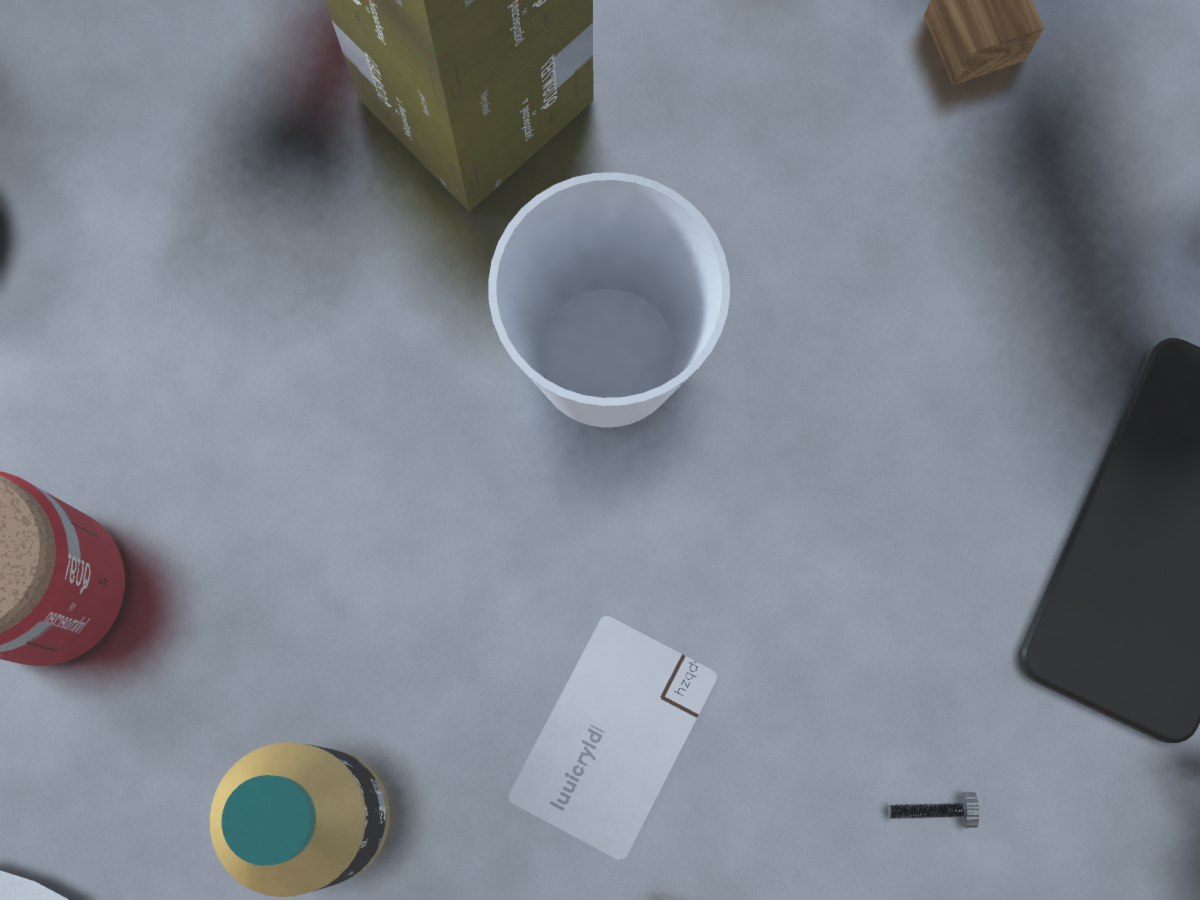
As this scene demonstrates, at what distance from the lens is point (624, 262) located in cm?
75.4

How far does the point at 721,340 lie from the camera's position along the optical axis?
2.564 feet

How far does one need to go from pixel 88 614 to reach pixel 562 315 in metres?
0.230

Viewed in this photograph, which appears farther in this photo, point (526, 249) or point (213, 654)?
point (213, 654)

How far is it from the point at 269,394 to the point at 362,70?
0.142 m

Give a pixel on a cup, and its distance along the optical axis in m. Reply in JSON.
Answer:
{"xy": [609, 295], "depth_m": 0.781}

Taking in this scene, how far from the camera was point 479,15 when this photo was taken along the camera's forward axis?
627 mm

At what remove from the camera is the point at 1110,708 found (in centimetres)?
74.4

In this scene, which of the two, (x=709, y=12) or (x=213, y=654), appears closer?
(x=213, y=654)

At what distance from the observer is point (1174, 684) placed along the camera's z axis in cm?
74.6

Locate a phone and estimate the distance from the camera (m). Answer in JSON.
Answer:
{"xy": [1134, 566], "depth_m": 0.755}

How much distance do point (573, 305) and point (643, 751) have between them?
0.190 metres

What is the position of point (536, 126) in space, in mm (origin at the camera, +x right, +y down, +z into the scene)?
(-27, -136, 769)

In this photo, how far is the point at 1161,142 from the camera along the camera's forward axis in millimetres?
799

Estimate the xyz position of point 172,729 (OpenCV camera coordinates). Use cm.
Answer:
(-17.6, 11.5, 75.0)

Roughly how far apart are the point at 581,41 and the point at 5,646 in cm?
32.1

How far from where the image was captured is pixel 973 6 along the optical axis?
774mm

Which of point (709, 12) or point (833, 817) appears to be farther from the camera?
point (709, 12)

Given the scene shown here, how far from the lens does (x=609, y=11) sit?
2.657ft
